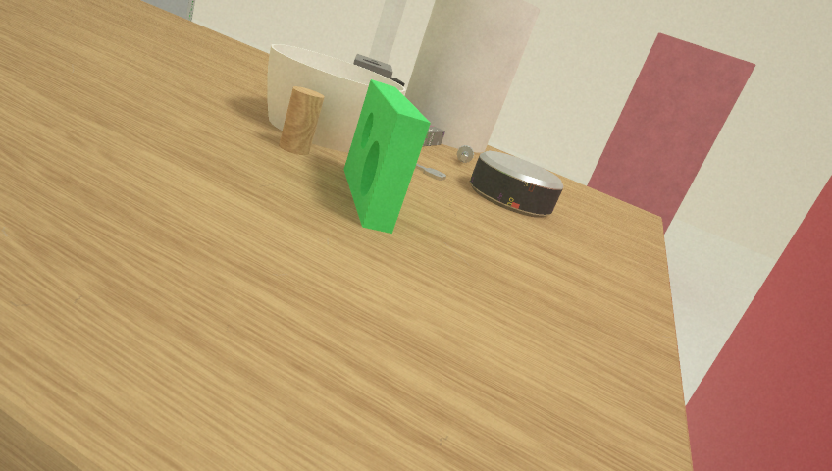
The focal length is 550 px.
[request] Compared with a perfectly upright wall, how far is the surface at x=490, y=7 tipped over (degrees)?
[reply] 0 degrees
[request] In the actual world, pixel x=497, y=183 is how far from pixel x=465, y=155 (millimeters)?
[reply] 112 millimeters
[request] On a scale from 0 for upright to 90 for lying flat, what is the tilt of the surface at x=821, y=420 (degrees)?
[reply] 0 degrees
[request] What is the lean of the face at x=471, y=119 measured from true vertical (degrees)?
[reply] 0 degrees
